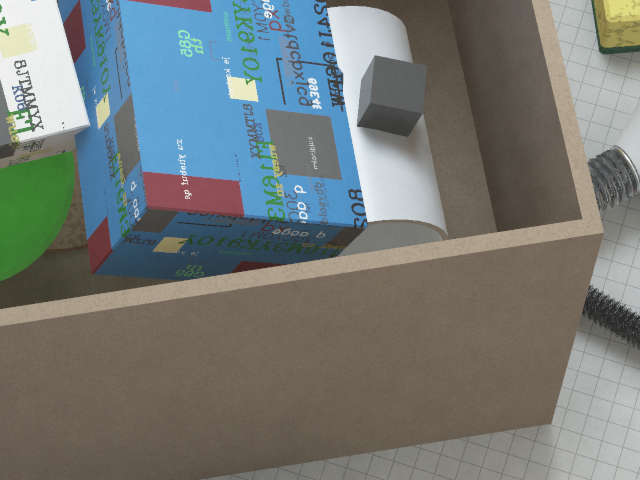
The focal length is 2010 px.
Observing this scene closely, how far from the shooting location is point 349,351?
0.798 metres

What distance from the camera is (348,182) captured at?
0.778 m

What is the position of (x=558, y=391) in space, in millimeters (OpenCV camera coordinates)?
(105, 67, 887)

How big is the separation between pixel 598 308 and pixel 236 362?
21.7cm

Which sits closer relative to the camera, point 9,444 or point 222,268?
point 222,268

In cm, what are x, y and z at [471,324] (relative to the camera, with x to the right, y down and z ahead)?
(6.0, 3.3, 79.2)

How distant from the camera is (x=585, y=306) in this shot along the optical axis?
3.065ft

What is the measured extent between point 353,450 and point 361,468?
0.034 feet

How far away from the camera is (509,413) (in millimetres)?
904

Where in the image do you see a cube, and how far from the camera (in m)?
[391,95], 0.888 m

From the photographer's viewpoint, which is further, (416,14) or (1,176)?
(416,14)

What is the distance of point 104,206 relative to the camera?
764 mm

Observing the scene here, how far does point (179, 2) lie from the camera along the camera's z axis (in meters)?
0.780

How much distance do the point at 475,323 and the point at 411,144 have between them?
14.5 cm

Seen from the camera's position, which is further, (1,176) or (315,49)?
(1,176)

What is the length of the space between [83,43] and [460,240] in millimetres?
178

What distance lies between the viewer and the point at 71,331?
0.732 metres

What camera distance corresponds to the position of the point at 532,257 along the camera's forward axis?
2.420 ft
